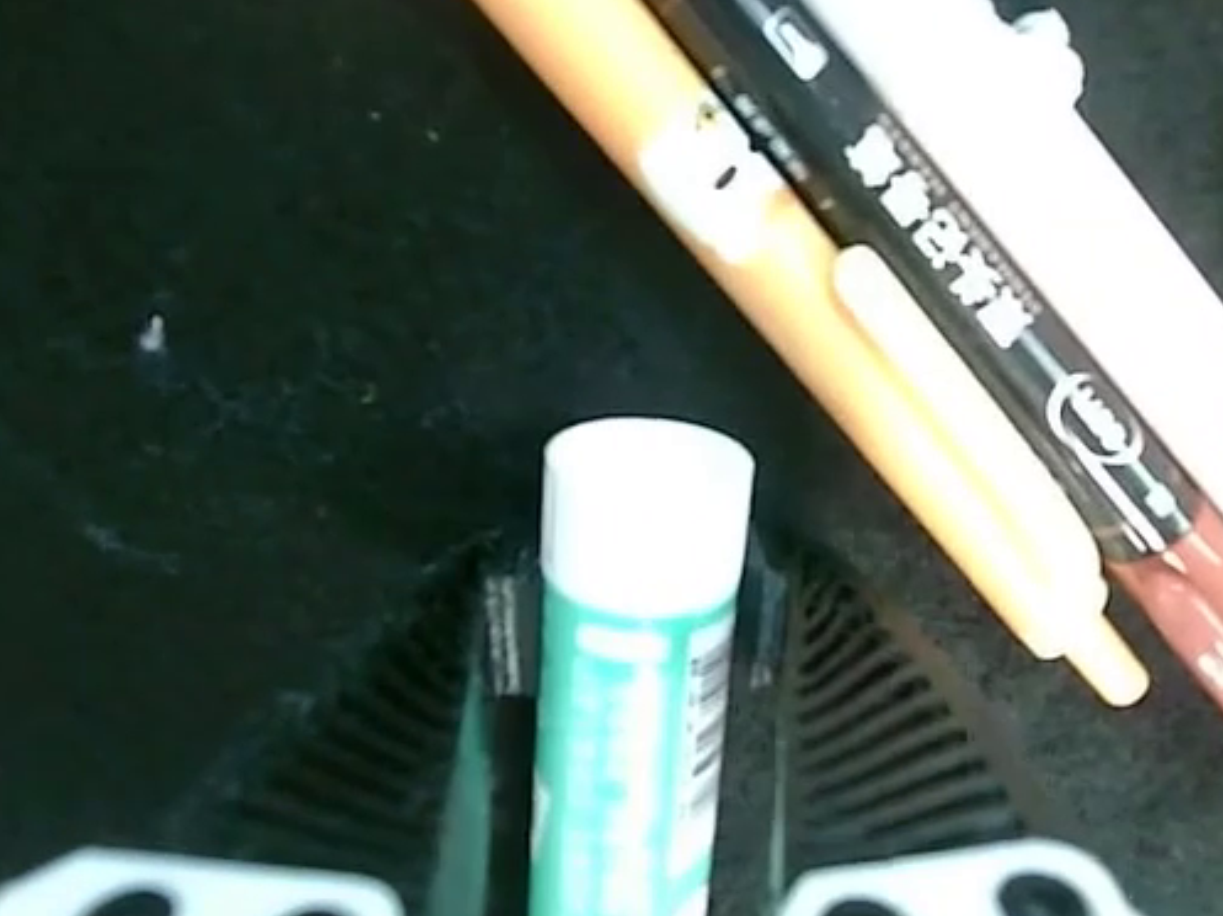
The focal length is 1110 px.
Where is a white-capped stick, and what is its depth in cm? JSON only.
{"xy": [631, 754], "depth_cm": 11.4}
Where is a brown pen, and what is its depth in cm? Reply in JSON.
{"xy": [931, 237], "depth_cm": 10.5}
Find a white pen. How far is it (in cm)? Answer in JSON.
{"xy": [1101, 264], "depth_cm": 10.5}
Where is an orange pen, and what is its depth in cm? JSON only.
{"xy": [522, 30], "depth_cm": 10.0}
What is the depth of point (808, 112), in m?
0.101
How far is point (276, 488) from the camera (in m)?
0.129
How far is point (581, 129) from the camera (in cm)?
11.6
